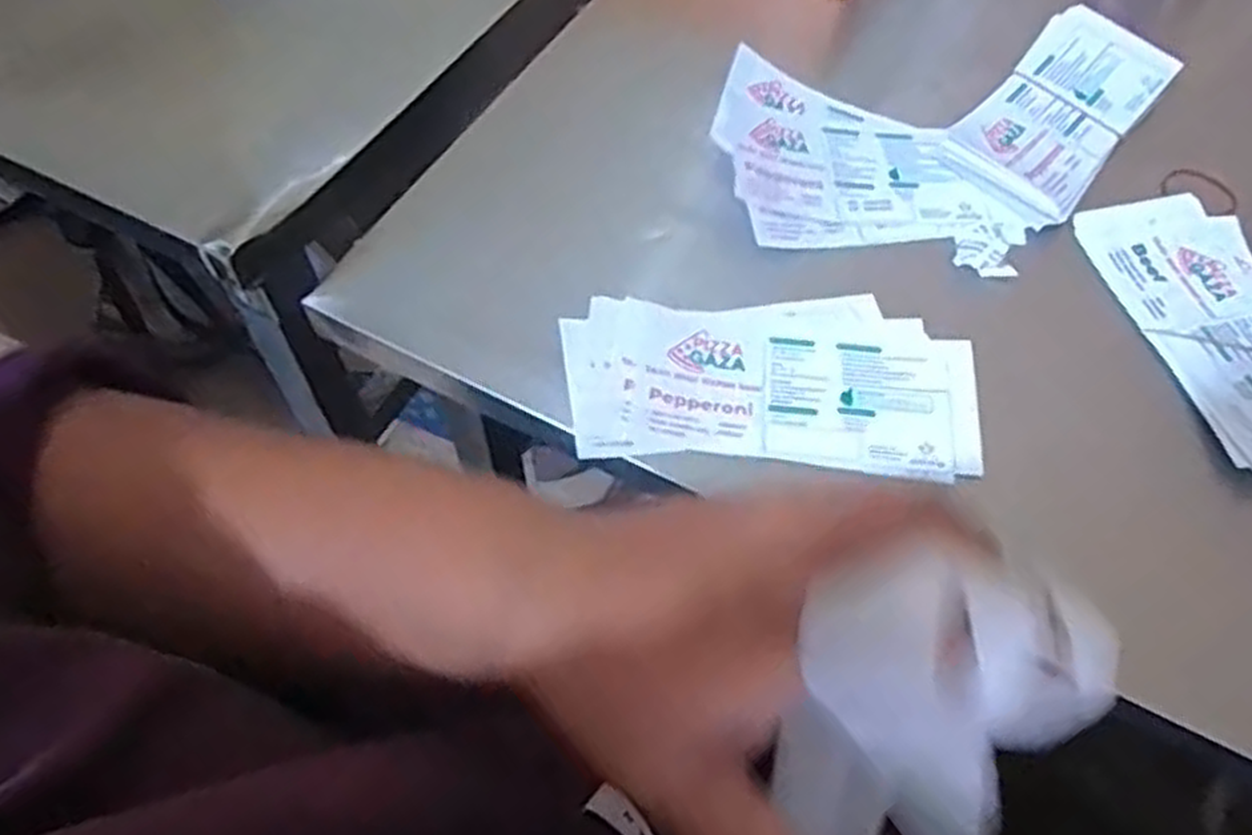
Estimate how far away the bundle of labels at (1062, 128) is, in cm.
48.8
